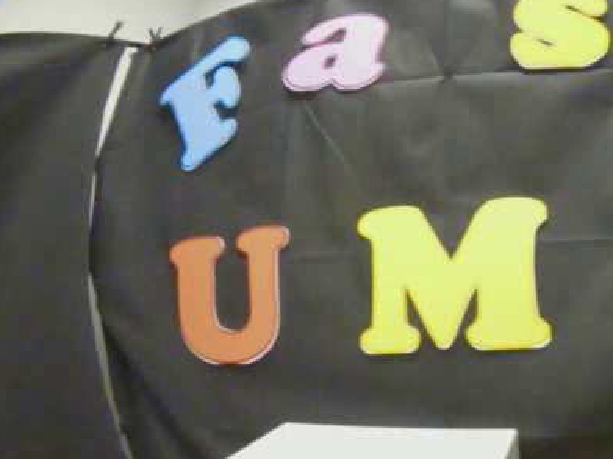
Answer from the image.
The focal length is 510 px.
<question>Which is the closer of the two, the point at (x=229, y=334) or the point at (x=562, y=275)?</question>
<answer>The point at (x=562, y=275)</answer>
<question>Looking at this photo, is the point at (x=221, y=420) or the point at (x=423, y=273) farther from where the picture was taken?</question>
<answer>The point at (x=221, y=420)</answer>
<question>Are the camera and the point at (x=194, y=437) separated by more than 0.76 m? Yes or no?</question>
<answer>Yes</answer>
<question>i need the depth for the point at (x=191, y=331)</question>
<answer>1.168 m</answer>
<question>What's the z-distance of the point at (x=410, y=138) from the camera?</question>
<answer>0.983 m</answer>
